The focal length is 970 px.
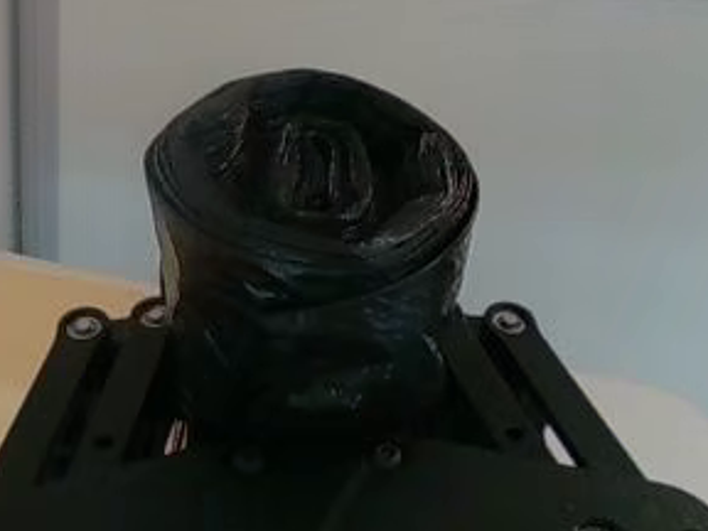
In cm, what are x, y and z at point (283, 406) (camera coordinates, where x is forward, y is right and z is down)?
(12.1, -0.9, 1.7)

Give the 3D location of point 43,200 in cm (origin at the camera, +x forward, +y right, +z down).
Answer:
(76.8, -25.2, -5.2)

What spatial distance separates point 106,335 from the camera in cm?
14.7

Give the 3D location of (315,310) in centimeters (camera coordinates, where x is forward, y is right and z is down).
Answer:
(11.6, -0.5, 0.5)

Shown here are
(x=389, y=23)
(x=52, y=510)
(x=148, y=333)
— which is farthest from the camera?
(x=389, y=23)

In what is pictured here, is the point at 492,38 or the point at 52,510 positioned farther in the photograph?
the point at 492,38

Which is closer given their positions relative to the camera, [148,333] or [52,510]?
[52,510]

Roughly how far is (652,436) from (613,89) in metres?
0.268

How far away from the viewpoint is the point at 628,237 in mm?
747

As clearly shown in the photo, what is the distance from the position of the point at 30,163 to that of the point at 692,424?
511 mm

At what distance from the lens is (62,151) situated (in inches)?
29.40

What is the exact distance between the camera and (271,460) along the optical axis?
0.389 ft

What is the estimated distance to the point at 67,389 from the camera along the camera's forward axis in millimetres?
138

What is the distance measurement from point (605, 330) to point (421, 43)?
0.898 feet

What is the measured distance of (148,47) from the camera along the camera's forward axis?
2.305ft

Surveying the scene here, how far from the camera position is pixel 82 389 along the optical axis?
14.0 cm

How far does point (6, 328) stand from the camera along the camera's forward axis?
483mm

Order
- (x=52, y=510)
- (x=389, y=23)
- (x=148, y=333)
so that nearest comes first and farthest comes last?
(x=52, y=510), (x=148, y=333), (x=389, y=23)

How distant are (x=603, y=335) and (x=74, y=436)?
0.693 m

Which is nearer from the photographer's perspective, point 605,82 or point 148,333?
point 148,333

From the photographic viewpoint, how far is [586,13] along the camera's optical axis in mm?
671

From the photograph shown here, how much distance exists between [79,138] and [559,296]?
393mm

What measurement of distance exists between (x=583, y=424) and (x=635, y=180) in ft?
2.019
